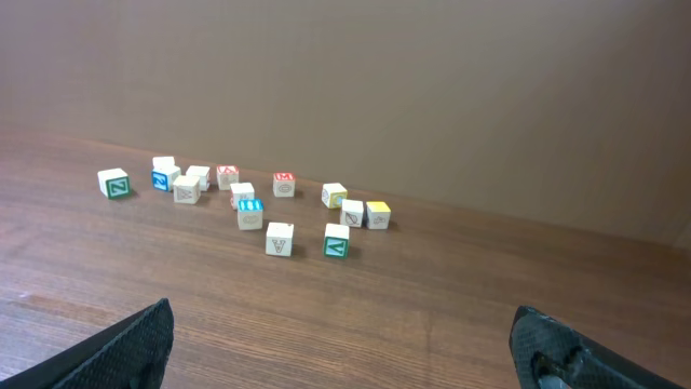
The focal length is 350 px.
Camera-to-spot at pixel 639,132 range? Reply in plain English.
From the viewpoint of this photo, the spot at pixel 639,132 is 545 millimeters away.
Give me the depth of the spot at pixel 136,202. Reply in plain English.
From the viewpoint of this photo, the spot at pixel 136,202 is 496 millimeters away.
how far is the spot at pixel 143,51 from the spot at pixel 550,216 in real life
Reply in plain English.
As the crow flies, the spot at pixel 550,216 to the spot at pixel 143,51 is 770 millimeters.
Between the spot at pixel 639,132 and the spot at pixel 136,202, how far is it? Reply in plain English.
The real-world distance between the spot at pixel 136,202 and the spot at pixel 639,132 is approximately 770 millimeters.
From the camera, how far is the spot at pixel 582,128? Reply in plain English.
The z-distance from the camera to the spot at pixel 582,128 is 554 millimeters.
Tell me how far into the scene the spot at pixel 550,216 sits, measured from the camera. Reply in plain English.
From where the picture was taken, the spot at pixel 550,216 is about 623 millimeters away.
